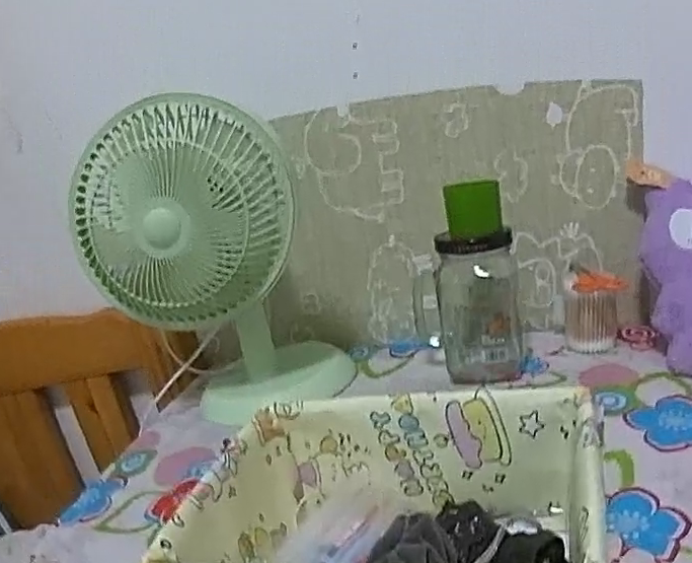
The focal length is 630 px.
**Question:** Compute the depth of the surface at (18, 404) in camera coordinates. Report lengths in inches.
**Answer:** 35.0 in

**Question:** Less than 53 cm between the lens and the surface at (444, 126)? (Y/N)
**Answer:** N

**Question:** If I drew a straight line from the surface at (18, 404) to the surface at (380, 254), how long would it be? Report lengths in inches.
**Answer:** 24.3 in

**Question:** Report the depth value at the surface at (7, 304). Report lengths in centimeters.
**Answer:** 87.6 cm

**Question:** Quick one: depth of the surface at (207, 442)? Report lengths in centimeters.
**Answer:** 57.9 cm

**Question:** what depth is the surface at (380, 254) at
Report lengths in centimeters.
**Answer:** 72.1 cm

